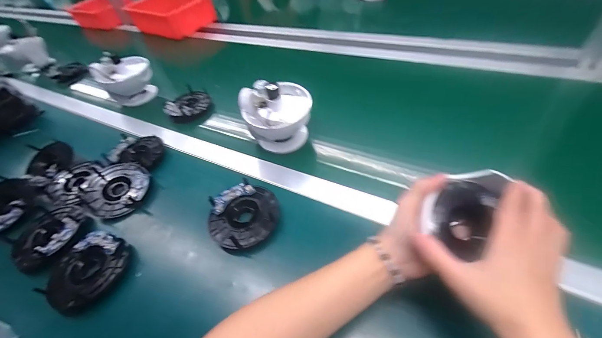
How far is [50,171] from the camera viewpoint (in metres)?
0.495

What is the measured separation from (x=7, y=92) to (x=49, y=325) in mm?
616

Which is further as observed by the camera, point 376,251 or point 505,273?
point 376,251

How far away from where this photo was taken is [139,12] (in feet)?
3.038

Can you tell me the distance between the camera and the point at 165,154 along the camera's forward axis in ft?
1.670

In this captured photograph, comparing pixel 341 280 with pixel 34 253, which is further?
pixel 34 253

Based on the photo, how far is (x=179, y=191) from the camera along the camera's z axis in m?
0.467

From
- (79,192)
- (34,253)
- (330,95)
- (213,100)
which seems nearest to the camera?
(34,253)

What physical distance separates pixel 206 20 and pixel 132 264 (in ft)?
3.035

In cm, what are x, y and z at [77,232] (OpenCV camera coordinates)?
(-33.6, 9.5, 40.5)

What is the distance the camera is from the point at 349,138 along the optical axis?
0.823 meters

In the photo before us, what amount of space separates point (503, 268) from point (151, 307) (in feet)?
1.247

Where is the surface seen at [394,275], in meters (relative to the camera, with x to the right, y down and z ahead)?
(0.091, 0.104, 0.262)

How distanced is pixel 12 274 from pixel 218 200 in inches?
11.97

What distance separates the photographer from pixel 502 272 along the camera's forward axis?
8.45 inches

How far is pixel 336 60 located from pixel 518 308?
709 millimetres

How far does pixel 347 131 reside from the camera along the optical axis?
0.821 m

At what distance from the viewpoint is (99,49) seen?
3.590ft

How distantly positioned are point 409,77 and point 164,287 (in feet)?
2.475

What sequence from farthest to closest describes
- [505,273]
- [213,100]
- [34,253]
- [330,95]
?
[330,95], [213,100], [34,253], [505,273]

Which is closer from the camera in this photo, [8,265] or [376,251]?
[376,251]

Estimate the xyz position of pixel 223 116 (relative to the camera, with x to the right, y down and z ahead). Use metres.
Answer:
(-0.187, -0.127, 0.650)

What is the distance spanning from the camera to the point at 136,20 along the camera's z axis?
3.108ft
